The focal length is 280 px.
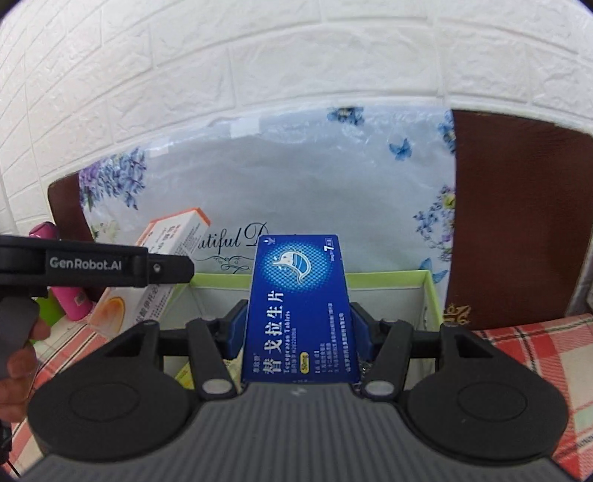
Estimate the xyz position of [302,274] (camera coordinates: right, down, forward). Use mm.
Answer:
(3, 17, 138)

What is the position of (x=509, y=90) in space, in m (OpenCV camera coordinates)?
(0.206, -0.146, 0.177)

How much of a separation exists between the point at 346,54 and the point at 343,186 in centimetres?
12.6

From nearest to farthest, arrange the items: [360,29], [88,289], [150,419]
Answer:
[150,419] < [360,29] < [88,289]

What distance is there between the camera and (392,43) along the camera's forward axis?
0.632 feet

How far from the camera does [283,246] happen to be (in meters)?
0.15

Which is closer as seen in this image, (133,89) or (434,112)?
(434,112)

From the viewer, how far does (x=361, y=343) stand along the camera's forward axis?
102 mm

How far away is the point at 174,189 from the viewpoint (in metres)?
0.28

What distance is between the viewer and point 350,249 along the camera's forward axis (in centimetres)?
26.7

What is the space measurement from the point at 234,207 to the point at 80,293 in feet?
1.35

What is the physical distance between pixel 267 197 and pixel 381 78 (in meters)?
0.16

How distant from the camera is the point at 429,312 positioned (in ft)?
0.75

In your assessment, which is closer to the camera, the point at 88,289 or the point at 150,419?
the point at 150,419

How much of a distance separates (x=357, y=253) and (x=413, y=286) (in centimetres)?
6.7

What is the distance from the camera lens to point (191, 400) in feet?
0.17

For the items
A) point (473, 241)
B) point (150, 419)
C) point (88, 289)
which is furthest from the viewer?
point (88, 289)

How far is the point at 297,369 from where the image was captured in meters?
0.10

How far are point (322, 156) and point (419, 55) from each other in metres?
0.14

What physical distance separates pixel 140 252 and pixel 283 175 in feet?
0.51

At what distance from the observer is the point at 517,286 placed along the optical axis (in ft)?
0.78

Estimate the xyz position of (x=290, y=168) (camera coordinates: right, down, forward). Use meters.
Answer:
(-0.005, -0.065, 0.245)
